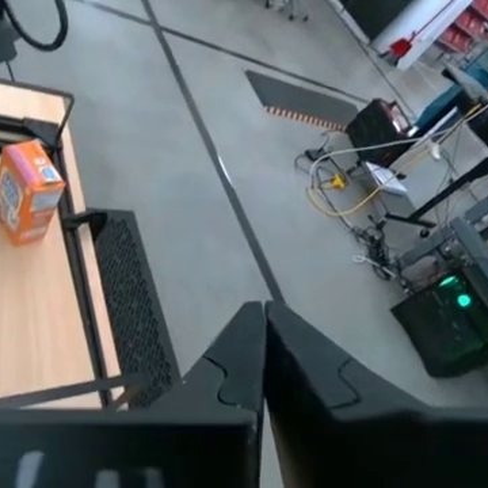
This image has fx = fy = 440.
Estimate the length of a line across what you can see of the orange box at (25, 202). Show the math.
Actual size ~ 13.3 cm
Edge pixels: (16, 244), (39, 144)
Size in pixels = sqrt((39 - 16)**2 + (244 - 144)**2) = 103 px
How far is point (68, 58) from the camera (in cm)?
237.7
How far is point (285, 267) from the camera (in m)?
2.305
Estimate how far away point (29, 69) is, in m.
2.167
